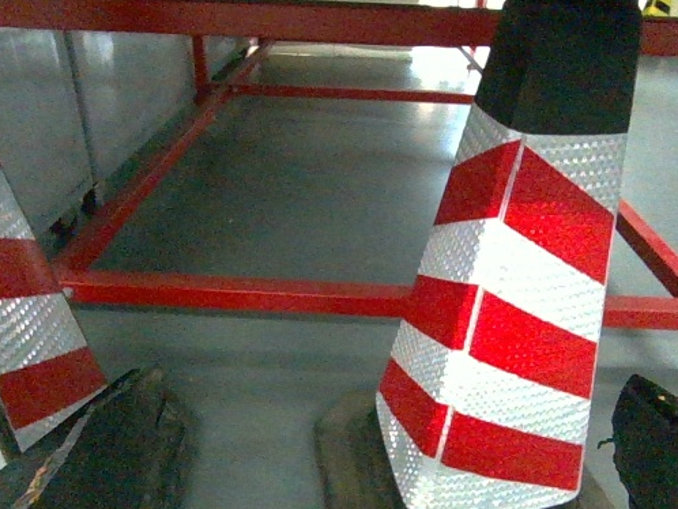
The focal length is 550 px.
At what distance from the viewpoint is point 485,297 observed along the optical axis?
0.47m

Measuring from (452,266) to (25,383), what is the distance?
41.0 cm

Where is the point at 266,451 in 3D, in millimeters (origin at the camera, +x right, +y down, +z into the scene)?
(-102, 277, 764)

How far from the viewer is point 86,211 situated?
1.32m

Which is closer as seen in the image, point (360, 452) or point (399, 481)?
point (399, 481)

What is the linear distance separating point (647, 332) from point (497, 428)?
65.8 cm

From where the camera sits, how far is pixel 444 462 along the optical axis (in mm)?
543

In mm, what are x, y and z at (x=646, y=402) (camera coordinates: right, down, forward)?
(51, 25, 90)

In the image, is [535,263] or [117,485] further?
[535,263]

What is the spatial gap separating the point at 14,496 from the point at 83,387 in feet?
1.93

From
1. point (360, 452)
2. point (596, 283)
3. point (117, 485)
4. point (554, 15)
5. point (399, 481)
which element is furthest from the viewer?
point (360, 452)

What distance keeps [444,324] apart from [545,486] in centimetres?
22.3

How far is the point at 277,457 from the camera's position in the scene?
0.75 metres

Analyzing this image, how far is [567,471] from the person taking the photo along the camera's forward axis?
575 mm

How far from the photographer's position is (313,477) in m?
0.73

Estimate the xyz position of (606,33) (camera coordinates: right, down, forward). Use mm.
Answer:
(196, -163, 405)

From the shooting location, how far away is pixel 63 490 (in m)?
0.07

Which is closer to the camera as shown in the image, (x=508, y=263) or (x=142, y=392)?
(x=142, y=392)

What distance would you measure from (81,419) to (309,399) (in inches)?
31.46

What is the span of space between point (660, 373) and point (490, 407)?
1.940 feet

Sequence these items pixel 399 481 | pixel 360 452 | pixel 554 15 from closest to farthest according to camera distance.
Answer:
1. pixel 554 15
2. pixel 399 481
3. pixel 360 452

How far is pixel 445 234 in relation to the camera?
53.2 centimetres

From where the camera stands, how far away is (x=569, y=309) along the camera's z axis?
49.2cm
